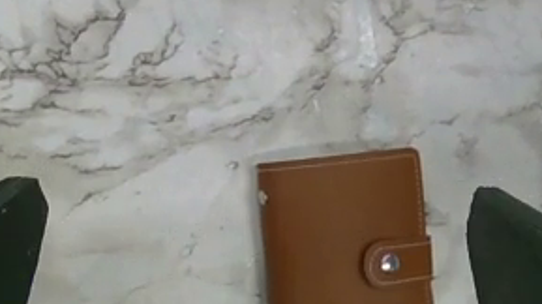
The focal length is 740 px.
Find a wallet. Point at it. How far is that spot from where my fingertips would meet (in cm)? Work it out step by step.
Where the fingertips would meet: at (247, 207), depth ≈ 14.9 cm
Wallet: at (346, 244), depth ≈ 33.6 cm
Forward = object depth - fingertip depth = 33.6 - 14.9 = 18.7 cm
Right of the fingertips ≈ 3.7 cm
Down from the fingertips ≈ 4.1 cm
Total distance = √(forward² + right² + down²) = √(18.7² + 3.7² + 4.1²) = 19.5 cm
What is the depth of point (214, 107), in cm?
33.9
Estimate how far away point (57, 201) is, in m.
0.313
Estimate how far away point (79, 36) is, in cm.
32.1
